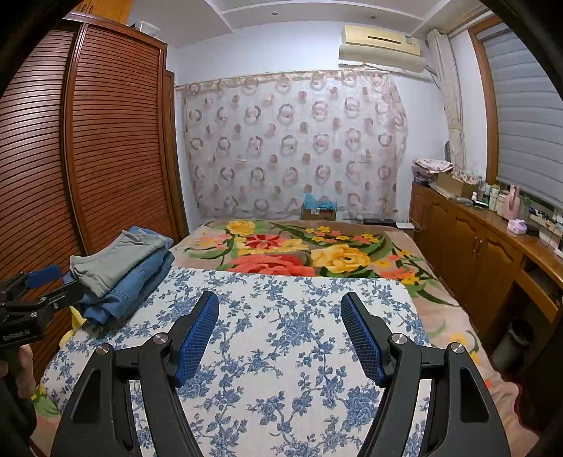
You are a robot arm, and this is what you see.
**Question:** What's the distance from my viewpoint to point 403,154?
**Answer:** Close to 173.5 cm.

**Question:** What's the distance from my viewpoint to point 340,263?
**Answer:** Close to 101.2 cm.

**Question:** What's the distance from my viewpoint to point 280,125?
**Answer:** Close to 183.7 cm.

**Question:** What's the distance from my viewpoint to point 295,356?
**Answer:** Close to 28.3 cm.

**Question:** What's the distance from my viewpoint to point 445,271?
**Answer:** Close to 127.3 cm.

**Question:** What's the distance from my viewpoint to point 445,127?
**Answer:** Close to 150.6 cm.

